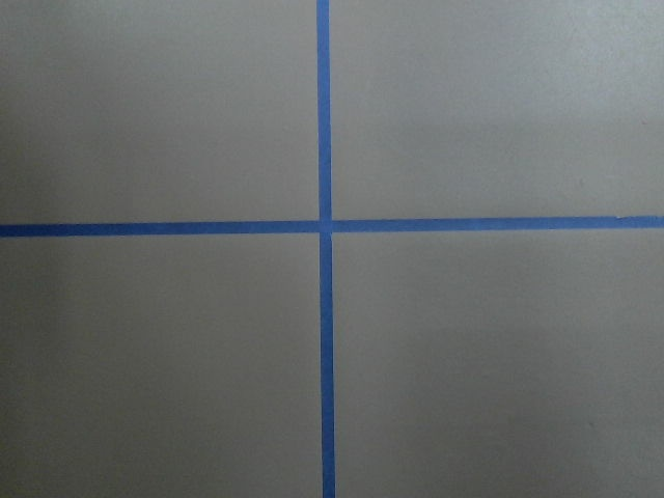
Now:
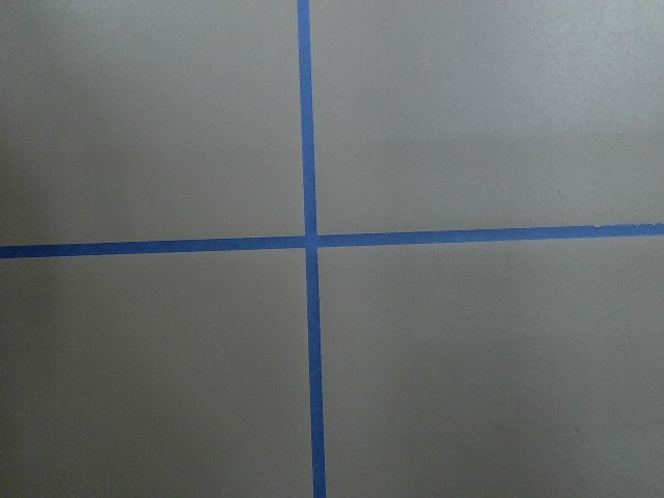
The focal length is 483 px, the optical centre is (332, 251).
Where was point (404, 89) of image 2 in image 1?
[424, 71]
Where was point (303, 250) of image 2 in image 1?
[317, 235]
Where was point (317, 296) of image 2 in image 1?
[331, 282]
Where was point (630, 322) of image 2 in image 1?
[650, 315]
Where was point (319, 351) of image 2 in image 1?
[331, 339]
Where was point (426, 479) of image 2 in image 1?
[438, 472]
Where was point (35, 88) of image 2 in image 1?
[42, 62]
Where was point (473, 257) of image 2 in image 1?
[491, 246]
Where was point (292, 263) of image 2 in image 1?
[305, 248]
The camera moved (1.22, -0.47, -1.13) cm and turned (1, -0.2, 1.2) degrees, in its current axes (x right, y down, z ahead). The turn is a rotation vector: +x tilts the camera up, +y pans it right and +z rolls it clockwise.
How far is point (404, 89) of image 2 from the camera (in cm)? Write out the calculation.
Match in image 1: (424, 71)
Lens distortion: small
Corrected for the turn = (424, 71) rotated by (-1, 0.2, -1.2) degrees = (421, 79)
Shift in x = 421 - 404 = 17 px
Pixels from centre = 421 - 332 = 89 px
Depth = (focal length * move right - pixels from centre * move ahead) / shift = (483 * 1.22 - 89 * (-1.13)) / 17 = (589.26 - (-100.57)) / 17 = 689.83 / 17 = 40.6 cm
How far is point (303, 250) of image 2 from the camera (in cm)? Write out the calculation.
Match in image 1: (317, 235)
Lens distortion: small
Corrected for the turn = (317, 235) rotated by (-1, 0.2, -1.2) degrees = (318, 244)
Shift in x = 318 - 303 = 15 px
Pixels from centre = 318 - 332 = -14 px
Depth = (focal length * move right - pixels from centre * move ahead) / shift = (483 * 1.22 - (-14) * (-1.13)) / 15 = (589.26 - 15.82) / 15 = 573.44 / 15 = 38.2 cm
